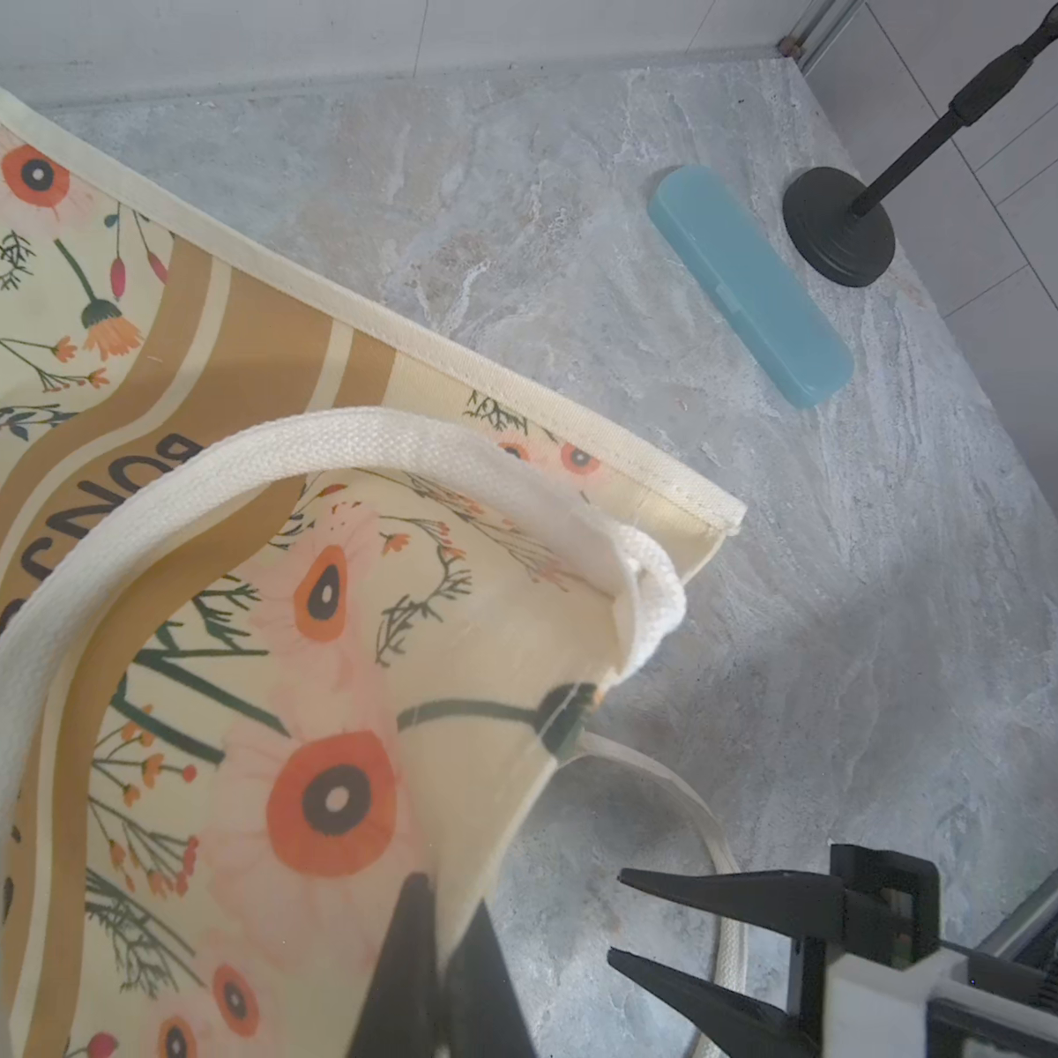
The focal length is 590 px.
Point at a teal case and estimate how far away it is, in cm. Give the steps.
Position in the image: (726, 251)
Edges: (667, 175), (832, 393)
Size in pixels = √((832 - 667)² + (393 - 175)²) = 273 px
Actual size ≈ 21.8 cm
Distance = focal length · actual size / size in pixels = 590 · 21.8 / 273 = 47.1 cm
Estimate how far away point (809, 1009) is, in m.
0.212
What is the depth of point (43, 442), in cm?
28.7
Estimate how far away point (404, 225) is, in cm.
41.9
